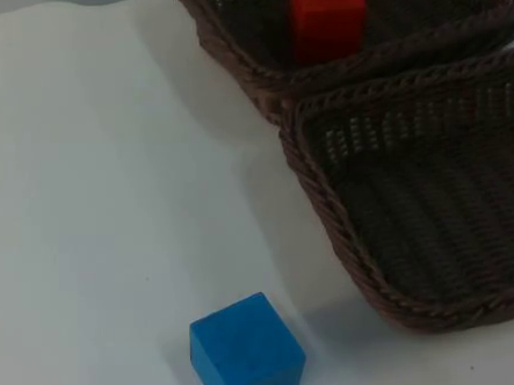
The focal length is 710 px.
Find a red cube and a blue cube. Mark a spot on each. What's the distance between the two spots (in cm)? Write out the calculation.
Red cube: pixel (326, 11), depth ≈ 53.9 cm
Blue cube: pixel (245, 356), depth ≈ 39.9 cm
Difference across the image ≈ 25.5 cm
Depth difference = 53.9 − 39.9 = 14.0 cm
Straight-line distance = √(difference across the image² + depth difference²) = √(25.5² + 14.0²) = 29.1 cm
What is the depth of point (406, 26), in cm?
60.3
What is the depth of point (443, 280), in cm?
46.2
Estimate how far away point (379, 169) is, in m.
0.518
